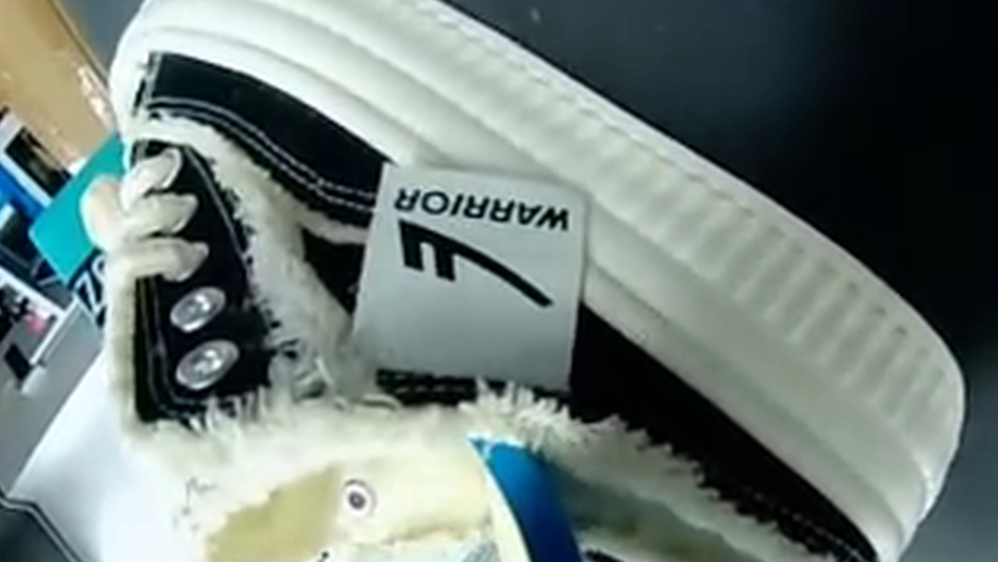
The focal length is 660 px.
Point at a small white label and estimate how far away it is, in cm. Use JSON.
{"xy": [475, 260], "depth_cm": 10.7}
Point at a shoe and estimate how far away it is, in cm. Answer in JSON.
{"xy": [750, 443], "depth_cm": 10.0}
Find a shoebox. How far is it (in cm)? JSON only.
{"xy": [48, 96], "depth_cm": 63.5}
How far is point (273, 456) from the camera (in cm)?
10.2
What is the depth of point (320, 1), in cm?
12.0
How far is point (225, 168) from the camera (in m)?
0.125
